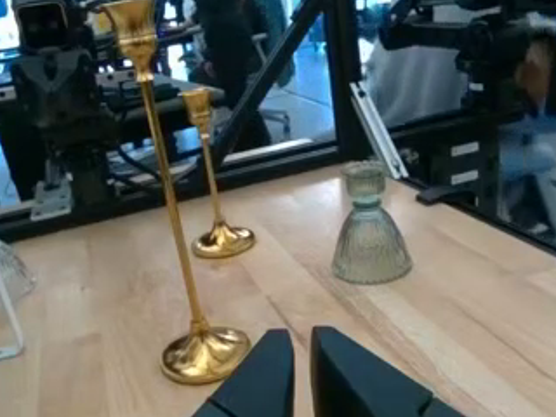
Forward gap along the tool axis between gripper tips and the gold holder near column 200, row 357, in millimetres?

approx. 250 mm

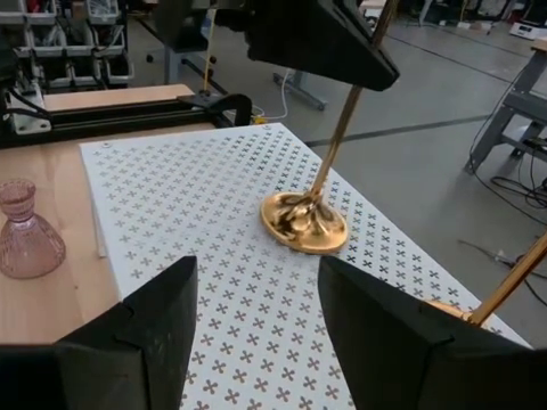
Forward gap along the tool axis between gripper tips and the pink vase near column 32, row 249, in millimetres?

approx. 237 mm

